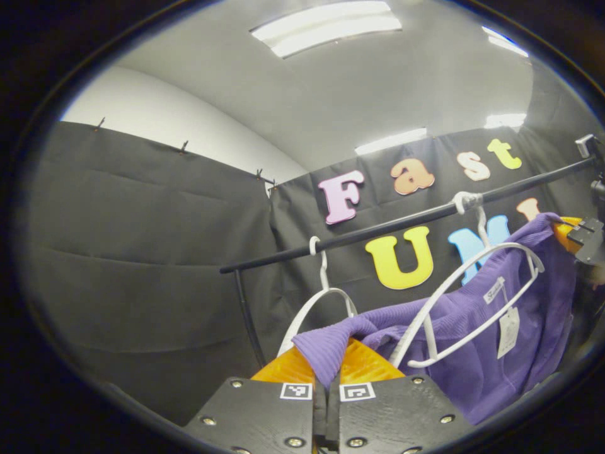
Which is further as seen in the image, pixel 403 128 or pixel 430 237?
pixel 403 128

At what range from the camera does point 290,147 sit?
2.766 metres

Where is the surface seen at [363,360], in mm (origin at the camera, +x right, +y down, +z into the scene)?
(33, 87, 86)

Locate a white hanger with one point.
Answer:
[473,296]

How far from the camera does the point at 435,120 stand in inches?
78.65

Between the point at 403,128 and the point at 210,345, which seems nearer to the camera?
the point at 210,345

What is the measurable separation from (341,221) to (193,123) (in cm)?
162.9

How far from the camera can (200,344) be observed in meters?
0.625

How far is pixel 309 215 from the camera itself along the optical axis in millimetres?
1215

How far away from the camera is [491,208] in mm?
621

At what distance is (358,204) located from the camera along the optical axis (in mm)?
1102

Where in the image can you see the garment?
(473, 353)

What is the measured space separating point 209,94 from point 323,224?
2.034 metres

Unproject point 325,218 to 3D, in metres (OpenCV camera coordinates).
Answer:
(0.133, -0.056, 1.161)

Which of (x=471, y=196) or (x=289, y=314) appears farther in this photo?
(x=289, y=314)

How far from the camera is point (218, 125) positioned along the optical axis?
1.671 m

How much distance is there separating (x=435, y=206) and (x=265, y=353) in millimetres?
1202

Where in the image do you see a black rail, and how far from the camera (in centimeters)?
(397, 222), 25.7 centimeters

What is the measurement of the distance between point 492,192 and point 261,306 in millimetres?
1039

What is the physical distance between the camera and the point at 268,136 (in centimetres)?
246.0

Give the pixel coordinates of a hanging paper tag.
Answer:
(508,332)
